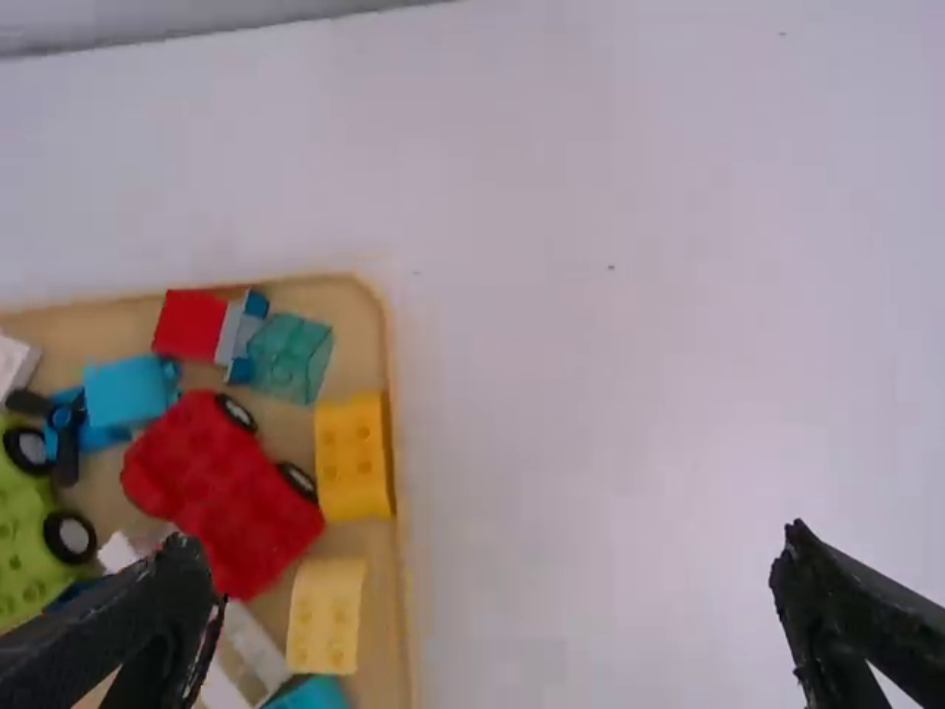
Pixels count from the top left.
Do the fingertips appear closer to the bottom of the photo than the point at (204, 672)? Nope.
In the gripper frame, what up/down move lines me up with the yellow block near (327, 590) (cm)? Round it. You'd move 14 cm down.
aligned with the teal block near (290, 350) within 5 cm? Nope.
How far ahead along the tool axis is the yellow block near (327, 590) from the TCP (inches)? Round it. The yellow block near (327, 590): 5 in.
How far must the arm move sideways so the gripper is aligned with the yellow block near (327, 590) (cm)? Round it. My estimate is 7 cm left.
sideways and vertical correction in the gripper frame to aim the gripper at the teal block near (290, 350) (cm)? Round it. It's 10 cm left and 5 cm down in the gripper's frame.
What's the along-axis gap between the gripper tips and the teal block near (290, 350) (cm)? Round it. Estimated 20 cm.
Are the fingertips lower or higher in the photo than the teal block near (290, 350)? In the photo, the fingertips appear lower than the teal block near (290, 350).
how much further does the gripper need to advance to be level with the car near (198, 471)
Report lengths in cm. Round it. Approximately 15 cm.
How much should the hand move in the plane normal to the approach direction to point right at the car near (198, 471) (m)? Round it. Aligning the claw with the car near (198, 471) in the end effector's frame takes 0.14 m left and 0.09 m down.
